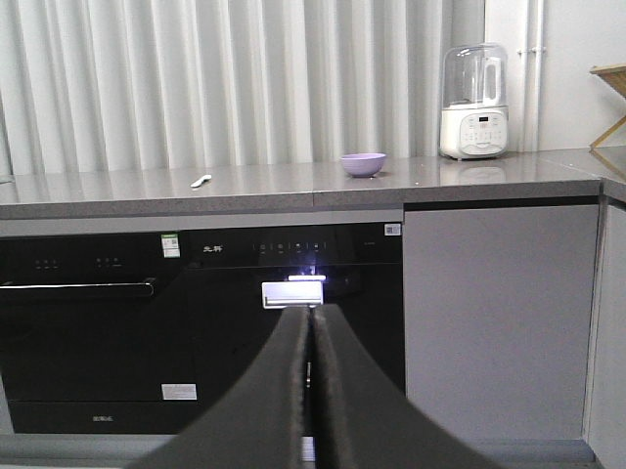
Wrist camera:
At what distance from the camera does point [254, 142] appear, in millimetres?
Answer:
Around 1885mm
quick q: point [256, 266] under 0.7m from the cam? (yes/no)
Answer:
No
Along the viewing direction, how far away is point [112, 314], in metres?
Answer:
Around 1.353m
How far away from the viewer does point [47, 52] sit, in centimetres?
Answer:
Around 187.1cm
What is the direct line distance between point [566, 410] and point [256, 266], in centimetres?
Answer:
Around 90.3cm
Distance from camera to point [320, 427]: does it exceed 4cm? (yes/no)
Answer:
Yes
